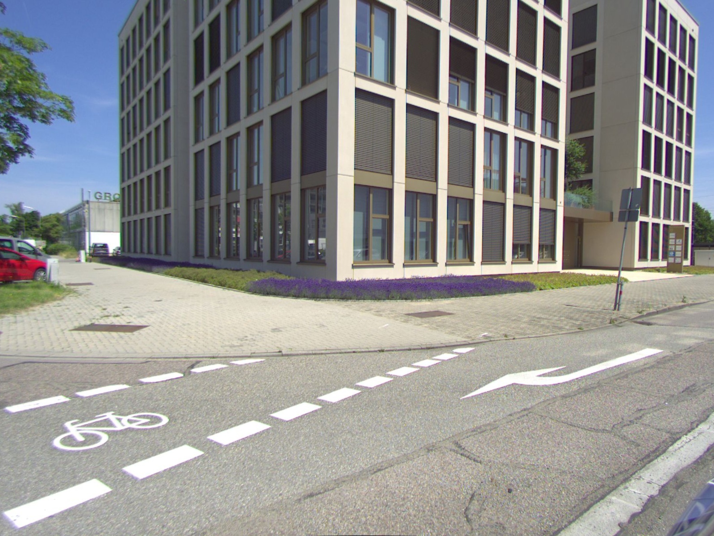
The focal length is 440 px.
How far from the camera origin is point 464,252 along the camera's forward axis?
71.6 feet

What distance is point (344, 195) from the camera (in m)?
16.5

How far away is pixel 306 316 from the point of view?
10337 millimetres

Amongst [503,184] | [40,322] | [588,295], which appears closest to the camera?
[40,322]

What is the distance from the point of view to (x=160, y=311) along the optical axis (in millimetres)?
10706

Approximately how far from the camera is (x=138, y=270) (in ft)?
84.6

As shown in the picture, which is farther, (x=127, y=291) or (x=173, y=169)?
(x=173, y=169)

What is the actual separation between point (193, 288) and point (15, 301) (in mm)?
5229

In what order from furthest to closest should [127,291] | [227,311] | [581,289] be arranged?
[581,289] → [127,291] → [227,311]

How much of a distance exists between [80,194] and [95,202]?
2.02m

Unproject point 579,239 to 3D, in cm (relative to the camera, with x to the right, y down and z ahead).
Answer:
(1919, -240, 3769)

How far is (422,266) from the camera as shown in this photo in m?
19.2

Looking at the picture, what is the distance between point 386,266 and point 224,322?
953cm

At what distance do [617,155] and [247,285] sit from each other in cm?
3340

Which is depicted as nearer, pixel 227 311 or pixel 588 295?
pixel 227 311

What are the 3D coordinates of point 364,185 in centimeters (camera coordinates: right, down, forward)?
(31, -311, 1734)

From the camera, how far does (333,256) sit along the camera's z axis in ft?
54.6

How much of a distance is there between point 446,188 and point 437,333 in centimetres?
1242

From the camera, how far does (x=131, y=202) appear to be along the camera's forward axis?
1704 inches

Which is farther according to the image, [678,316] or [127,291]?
[127,291]

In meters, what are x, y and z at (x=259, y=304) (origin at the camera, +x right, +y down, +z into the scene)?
(-2.63, 0.94, 11.96)

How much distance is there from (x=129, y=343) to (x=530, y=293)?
13.4 meters

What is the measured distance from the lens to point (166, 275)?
21446 mm
